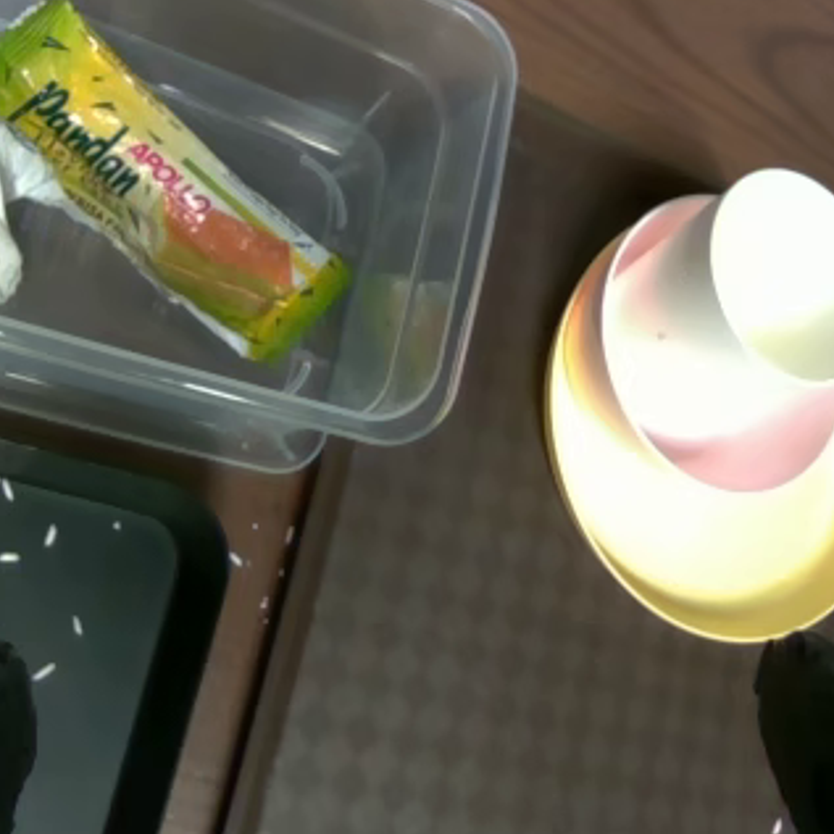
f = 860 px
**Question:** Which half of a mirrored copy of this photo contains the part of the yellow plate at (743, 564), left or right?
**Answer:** left

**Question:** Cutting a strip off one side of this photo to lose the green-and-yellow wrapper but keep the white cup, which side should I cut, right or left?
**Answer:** left

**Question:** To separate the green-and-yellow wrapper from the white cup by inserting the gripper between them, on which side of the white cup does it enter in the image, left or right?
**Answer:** left

